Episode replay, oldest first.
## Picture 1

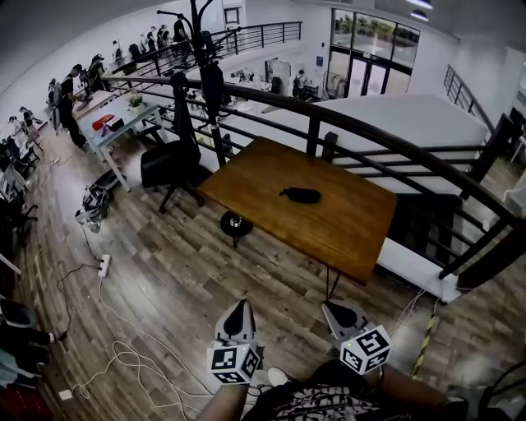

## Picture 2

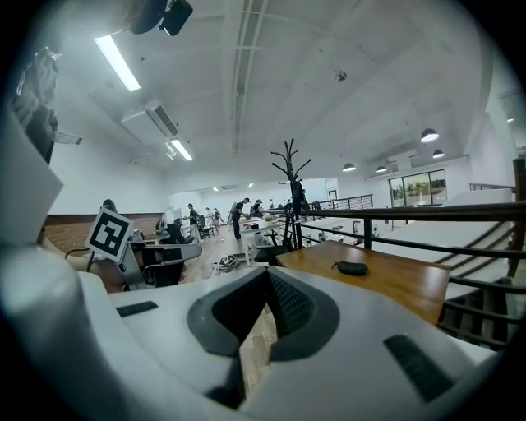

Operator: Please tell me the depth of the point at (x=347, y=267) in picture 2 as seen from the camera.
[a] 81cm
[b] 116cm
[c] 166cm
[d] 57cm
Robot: d
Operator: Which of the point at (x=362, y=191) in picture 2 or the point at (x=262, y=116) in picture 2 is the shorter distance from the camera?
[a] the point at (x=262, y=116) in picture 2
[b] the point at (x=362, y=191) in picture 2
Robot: a
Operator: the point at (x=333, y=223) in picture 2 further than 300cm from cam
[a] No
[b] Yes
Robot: b
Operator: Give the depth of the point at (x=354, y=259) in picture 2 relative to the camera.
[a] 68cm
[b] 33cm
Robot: a
